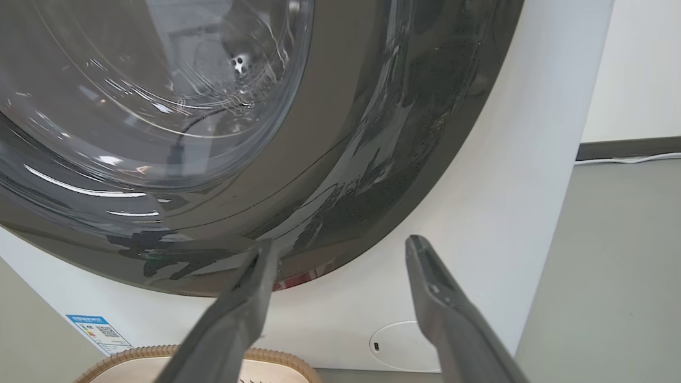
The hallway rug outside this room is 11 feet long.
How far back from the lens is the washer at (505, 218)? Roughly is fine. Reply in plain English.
The depth is 263 mm.
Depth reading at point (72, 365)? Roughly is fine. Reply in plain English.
Its depth is about 461 mm.
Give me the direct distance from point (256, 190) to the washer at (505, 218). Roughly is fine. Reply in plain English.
~203 mm
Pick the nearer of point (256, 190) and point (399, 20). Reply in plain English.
Going with point (399, 20).
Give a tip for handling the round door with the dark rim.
Pull it gently by its edge and let it swing on its hinge without forcing it.
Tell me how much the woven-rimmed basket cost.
I can't tell what the basket cost from the photo.
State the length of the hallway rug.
The hallway rug is 11 feet long.
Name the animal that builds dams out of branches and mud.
The beaver
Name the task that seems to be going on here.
Doing laundry
